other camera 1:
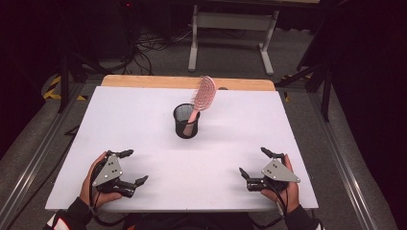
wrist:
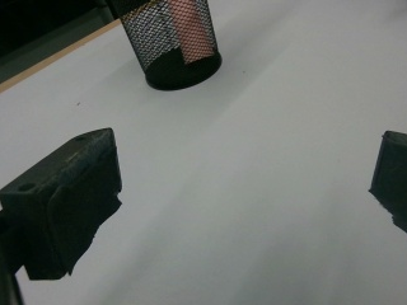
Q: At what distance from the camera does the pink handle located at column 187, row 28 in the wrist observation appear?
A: about 9.8 inches
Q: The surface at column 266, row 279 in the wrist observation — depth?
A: about 5.1 inches
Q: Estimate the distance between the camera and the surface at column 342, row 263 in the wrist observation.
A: about 4.9 inches
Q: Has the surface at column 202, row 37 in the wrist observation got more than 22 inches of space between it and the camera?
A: no
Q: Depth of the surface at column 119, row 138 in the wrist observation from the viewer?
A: about 9.5 inches
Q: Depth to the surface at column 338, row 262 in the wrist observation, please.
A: about 5.0 inches
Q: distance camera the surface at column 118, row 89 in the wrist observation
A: about 11.9 inches
